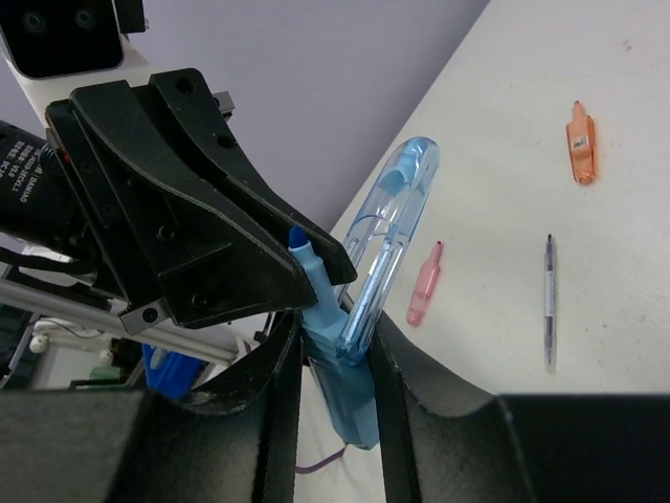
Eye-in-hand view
Q: depth of point (160,423)
(Unit: m)
A: 0.037
Q: Which sits in front relative to the camera, the orange marker located at (580,143) or the blue marker located at (340,388)?
A: blue marker
Q: Work out how far the thin pen located at (546,299) is from the camera's viewpoint. (Unit: m)
A: 0.409
